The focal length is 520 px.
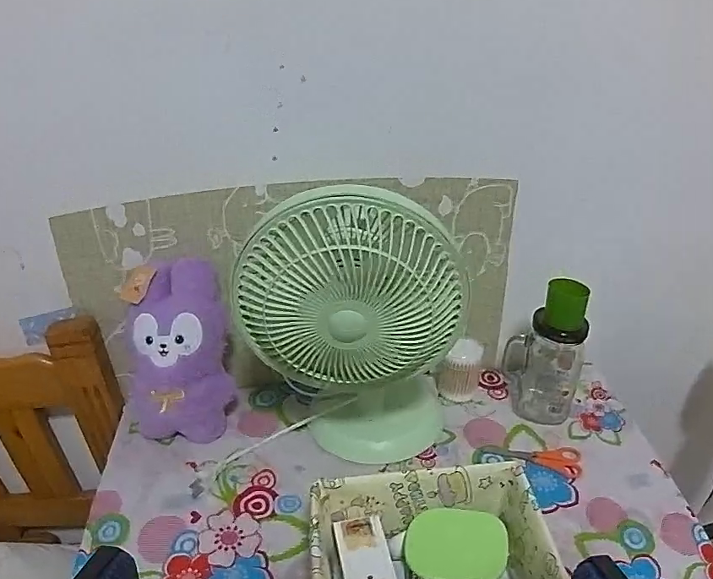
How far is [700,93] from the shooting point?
1.976 ft

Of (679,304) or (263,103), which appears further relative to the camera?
(679,304)

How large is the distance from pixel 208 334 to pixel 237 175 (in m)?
0.193

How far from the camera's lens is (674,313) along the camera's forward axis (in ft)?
2.521

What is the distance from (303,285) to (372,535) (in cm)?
22.7

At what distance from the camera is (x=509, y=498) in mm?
442

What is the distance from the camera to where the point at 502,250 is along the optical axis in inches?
27.02

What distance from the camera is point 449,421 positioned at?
0.646 metres

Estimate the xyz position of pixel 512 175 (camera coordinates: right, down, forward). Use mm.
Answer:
(198, -153, 642)

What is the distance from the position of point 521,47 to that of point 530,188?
0.187 meters

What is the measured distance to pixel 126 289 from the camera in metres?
0.608

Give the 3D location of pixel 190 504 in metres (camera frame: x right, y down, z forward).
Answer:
(-0.189, 0.235, 0.526)

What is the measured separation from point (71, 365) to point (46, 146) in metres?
0.294

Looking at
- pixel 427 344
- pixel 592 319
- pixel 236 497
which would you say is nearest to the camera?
pixel 427 344

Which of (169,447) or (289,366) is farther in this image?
(169,447)

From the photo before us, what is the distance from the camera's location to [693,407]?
0.877m

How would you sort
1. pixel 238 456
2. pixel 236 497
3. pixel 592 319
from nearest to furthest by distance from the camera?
1. pixel 236 497
2. pixel 238 456
3. pixel 592 319

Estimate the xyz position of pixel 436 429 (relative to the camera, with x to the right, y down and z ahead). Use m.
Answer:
(0.100, 0.172, 0.623)

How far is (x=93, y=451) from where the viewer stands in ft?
2.258

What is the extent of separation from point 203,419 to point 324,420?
0.499ft

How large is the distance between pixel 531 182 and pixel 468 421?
325mm

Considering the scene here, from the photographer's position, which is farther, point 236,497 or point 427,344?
point 236,497

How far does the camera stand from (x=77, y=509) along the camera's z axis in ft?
2.418
